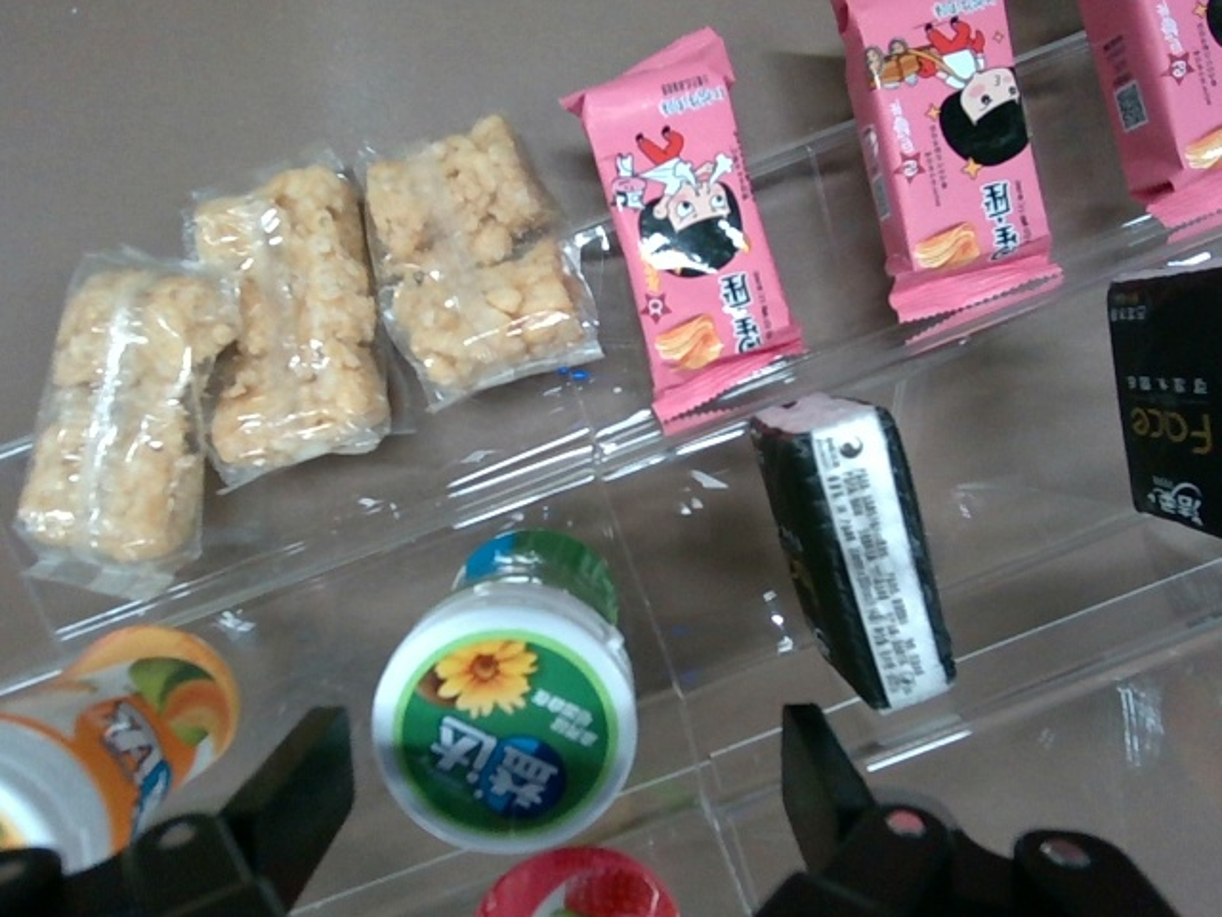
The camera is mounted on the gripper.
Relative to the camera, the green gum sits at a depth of 14.9 cm.
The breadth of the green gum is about 5.4 cm.
